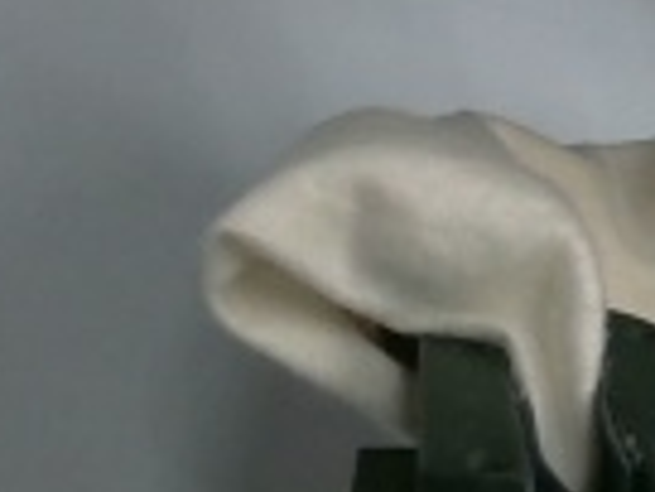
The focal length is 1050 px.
range to the spot at [551, 446] (inches)	3.8
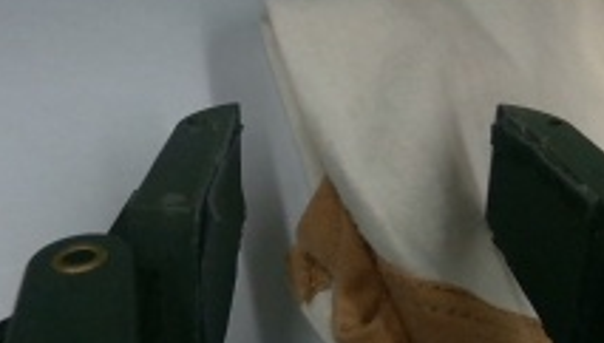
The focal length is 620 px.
range to the spot at [174, 276] (inches)	2.8
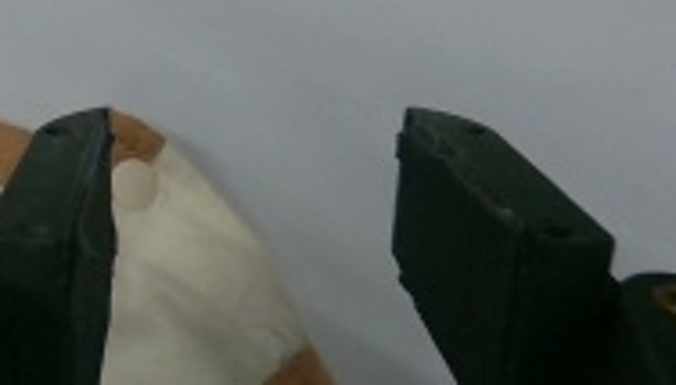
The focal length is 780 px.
range to the spot at [127, 372] (inches)	5.2
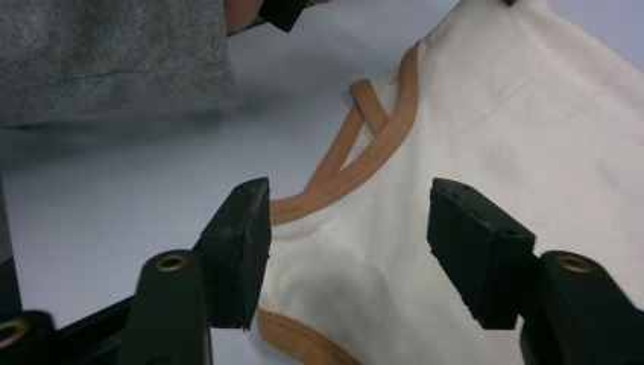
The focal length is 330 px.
range to the spot at [483, 152] (inches)	7.0
